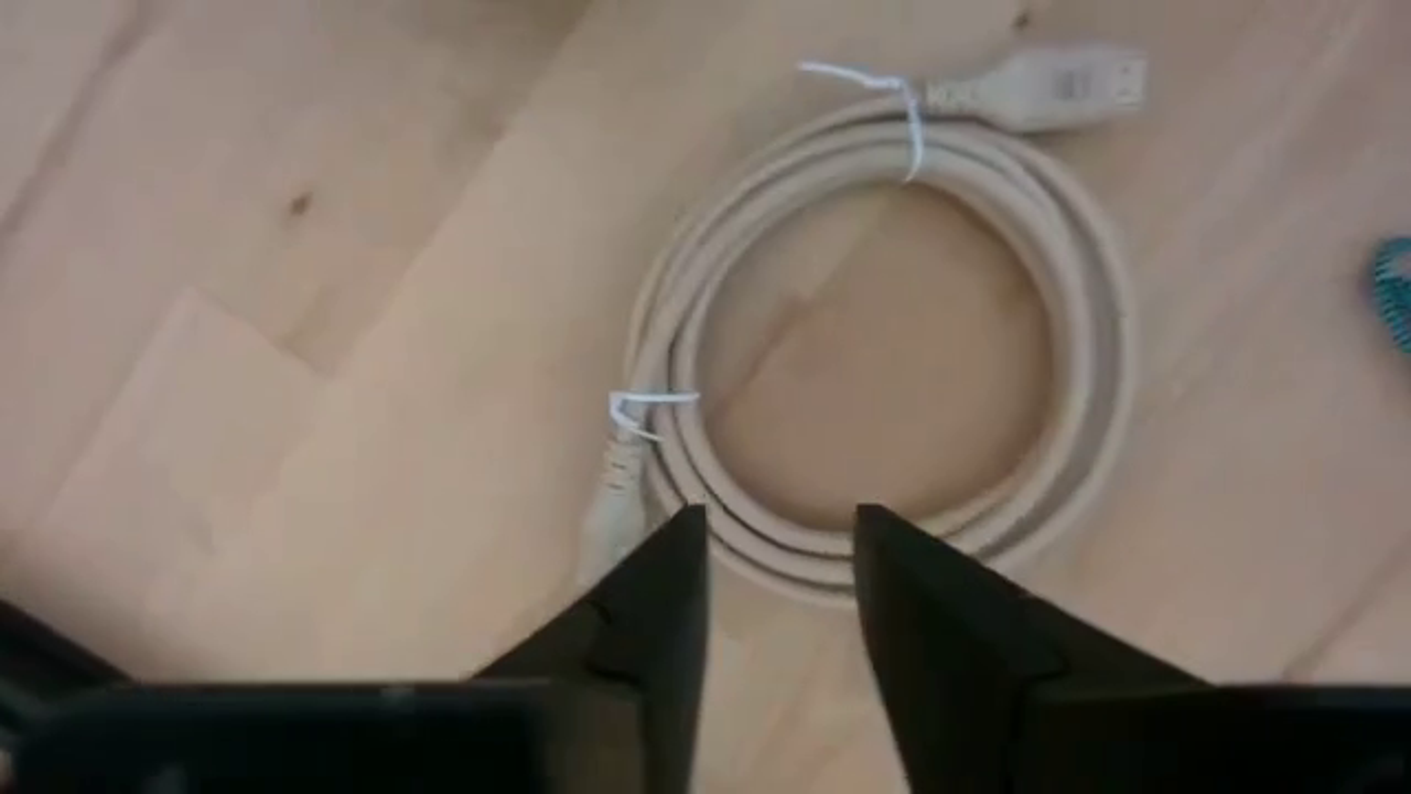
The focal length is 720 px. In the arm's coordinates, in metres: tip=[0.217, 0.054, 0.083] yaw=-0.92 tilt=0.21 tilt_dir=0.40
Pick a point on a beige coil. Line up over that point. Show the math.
Beige coil: pixel (882, 356)
Spot straight below the gripper: (731, 421)
Gap right in the picture ≈ 0.043 m
Gap up in the picture ≈ 0.019 m
Picture right, in the arm's axes = (cos(yaw), sin(yaw)) = (cos(-0.92), sin(-0.92)) = (0.606, -0.796)
Picture up, in the arm's axes = (-sin(yaw), cos(yaw)) = (0.796, 0.606)
Move = gap right · picture right + gap up · picture up = 0.043 · (0.606, -0.796) + 0.019 · (0.796, 0.606) = (0.041, -0.023) m
Goal = tip + move = (0.217, 0.054) + (0.041, -0.023) = (0.258, 0.031) m
Distance to move = √(0.041² + (-0.023)²) = 0.047 m
Already lined up (within 0.02 m)? 0.047 ≥ 0.02, so no
